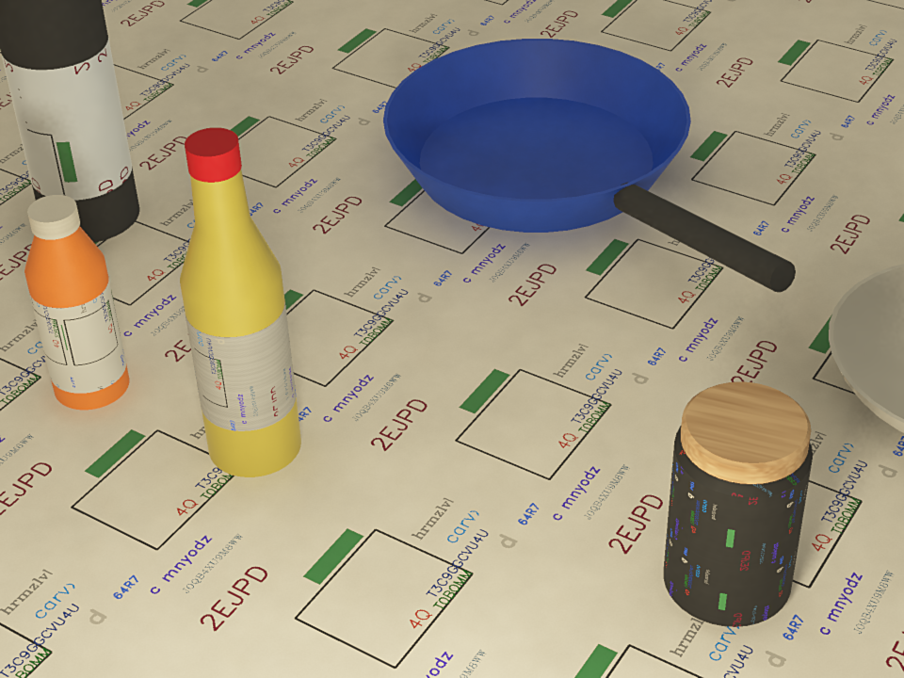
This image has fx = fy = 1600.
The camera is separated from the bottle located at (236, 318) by 93cm.
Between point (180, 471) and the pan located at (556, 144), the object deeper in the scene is the pan located at (556, 144).
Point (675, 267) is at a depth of 117cm.
